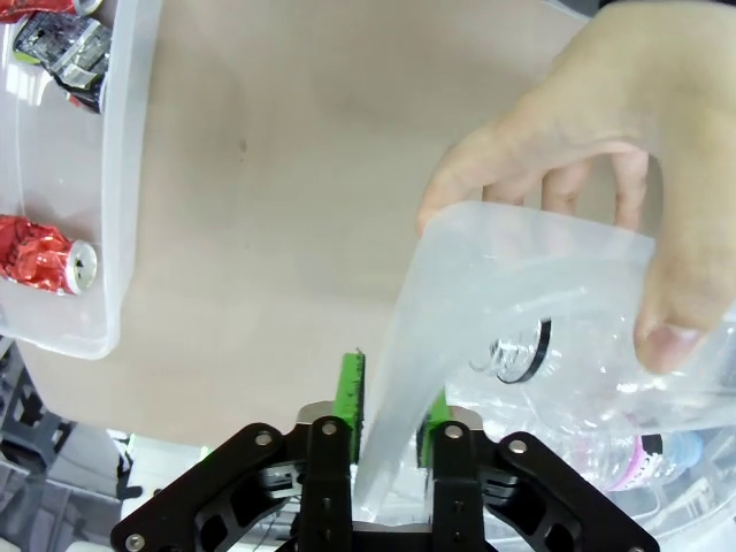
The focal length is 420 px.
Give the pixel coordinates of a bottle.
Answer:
(620,443)

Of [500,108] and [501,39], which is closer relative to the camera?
[501,39]

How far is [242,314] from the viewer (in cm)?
40.0

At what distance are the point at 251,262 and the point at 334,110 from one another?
0.15 m

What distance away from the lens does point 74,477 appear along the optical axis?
2186mm

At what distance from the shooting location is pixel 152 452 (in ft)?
1.96

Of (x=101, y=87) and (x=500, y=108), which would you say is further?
(x=500, y=108)

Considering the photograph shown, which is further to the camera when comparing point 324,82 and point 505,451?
point 324,82

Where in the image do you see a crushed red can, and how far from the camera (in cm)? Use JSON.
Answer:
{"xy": [41, 253], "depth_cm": 30.0}

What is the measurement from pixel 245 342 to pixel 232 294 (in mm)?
61

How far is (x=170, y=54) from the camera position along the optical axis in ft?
0.85

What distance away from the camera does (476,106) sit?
0.30 meters

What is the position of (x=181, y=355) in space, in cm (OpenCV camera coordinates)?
(-20.8, 8.2, 42.7)

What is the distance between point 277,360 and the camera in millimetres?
437

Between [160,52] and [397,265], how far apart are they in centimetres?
27.5

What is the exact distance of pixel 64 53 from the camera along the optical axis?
20.4 cm

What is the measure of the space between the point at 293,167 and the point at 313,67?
0.08 meters

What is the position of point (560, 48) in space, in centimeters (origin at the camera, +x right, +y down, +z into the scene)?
(15.5, -18.8, 27.4)

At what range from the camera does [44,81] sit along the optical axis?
0.25m

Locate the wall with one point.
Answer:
(460, 298)

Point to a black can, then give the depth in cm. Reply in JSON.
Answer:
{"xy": [62, 51], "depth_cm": 20.3}
